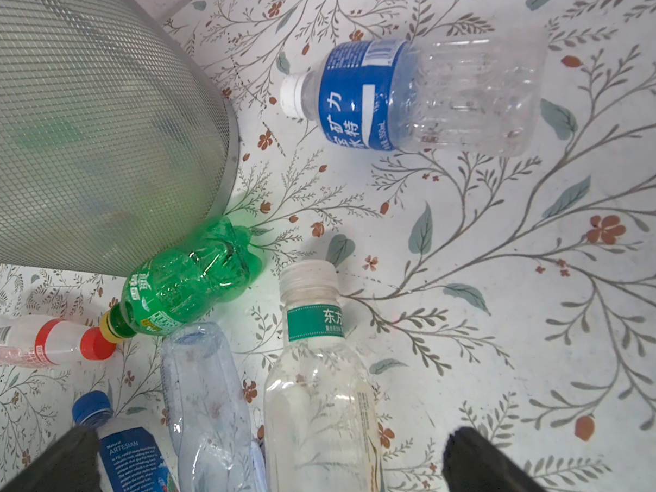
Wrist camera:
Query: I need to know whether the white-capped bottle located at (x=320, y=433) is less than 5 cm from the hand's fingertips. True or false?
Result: false
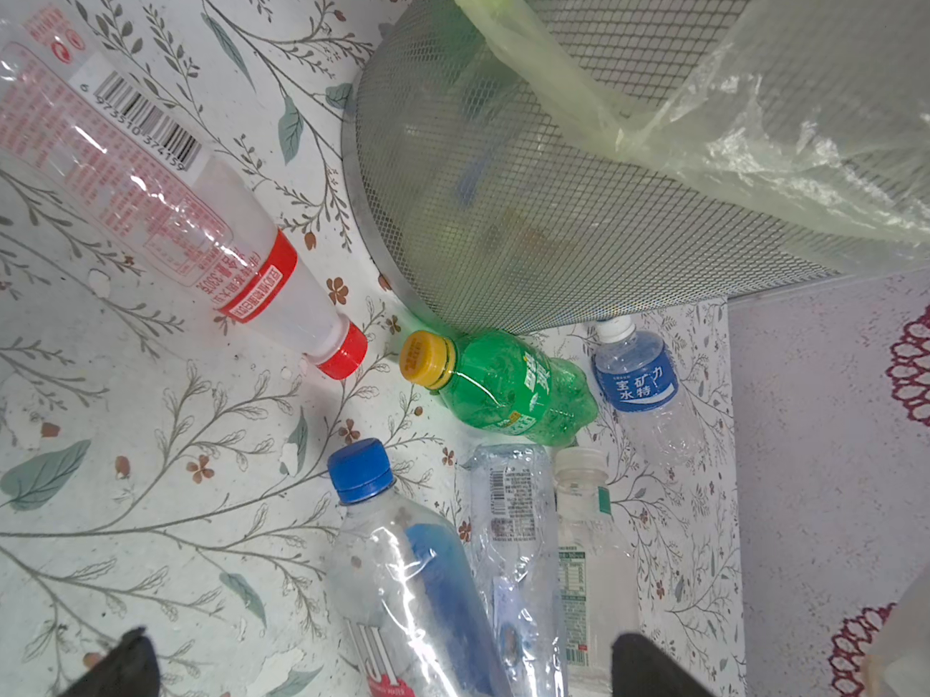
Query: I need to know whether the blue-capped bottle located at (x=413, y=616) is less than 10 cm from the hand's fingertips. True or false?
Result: false
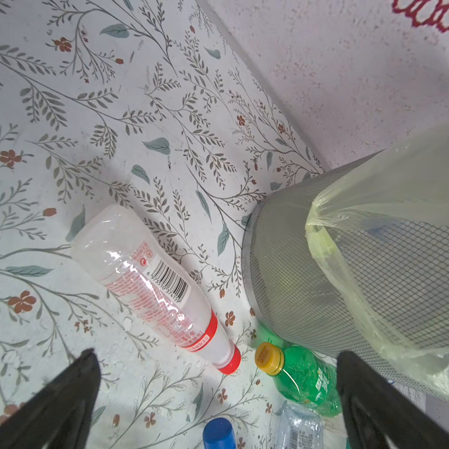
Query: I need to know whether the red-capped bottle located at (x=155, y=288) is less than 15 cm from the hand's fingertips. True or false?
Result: true
